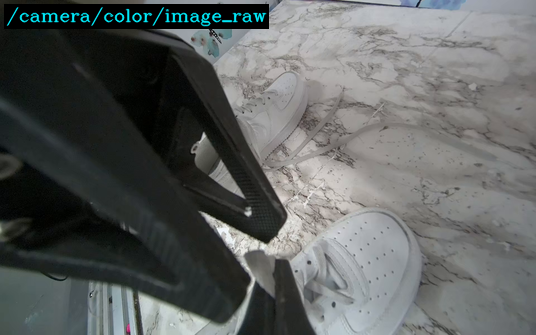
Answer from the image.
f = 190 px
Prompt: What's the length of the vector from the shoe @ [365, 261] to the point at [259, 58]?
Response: 49.6 centimetres

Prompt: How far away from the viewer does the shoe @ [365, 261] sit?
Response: 15.9 centimetres

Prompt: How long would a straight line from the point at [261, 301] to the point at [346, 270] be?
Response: 11.5 centimetres

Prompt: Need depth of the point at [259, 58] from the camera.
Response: 50.2 centimetres

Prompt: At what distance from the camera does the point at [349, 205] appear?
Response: 24.3 centimetres

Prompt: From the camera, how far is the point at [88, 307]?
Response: 32.8 centimetres

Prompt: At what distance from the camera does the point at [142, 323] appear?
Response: 28.1 centimetres

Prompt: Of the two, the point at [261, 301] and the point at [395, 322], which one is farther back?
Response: The point at [395, 322]

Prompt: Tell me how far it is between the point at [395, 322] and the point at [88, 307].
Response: 46.9 centimetres

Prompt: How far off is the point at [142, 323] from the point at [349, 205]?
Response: 34.3 centimetres

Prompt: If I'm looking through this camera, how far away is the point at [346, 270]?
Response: 15.5 centimetres

